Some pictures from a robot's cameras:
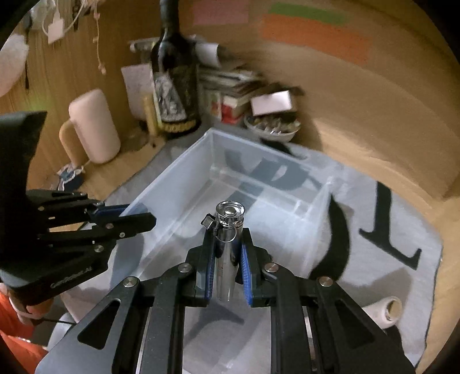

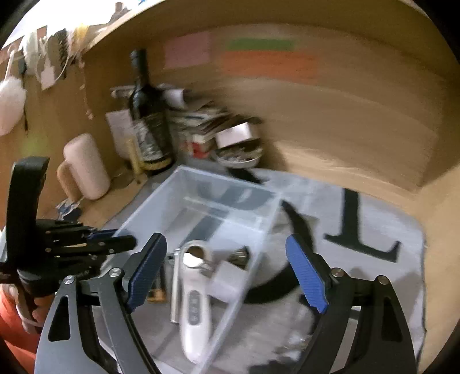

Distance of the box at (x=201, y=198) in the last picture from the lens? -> 298 millimetres
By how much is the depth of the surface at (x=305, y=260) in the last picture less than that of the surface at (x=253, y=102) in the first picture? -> 205 millimetres
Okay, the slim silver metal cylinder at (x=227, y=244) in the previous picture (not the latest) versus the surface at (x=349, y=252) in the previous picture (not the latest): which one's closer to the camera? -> The slim silver metal cylinder at (x=227, y=244) in the previous picture (not the latest)
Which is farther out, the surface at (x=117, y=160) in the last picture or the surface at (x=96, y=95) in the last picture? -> The surface at (x=117, y=160) in the last picture
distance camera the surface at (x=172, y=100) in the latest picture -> 301 millimetres
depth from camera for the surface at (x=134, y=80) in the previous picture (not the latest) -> 298 millimetres
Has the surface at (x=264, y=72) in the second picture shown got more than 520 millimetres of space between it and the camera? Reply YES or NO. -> NO
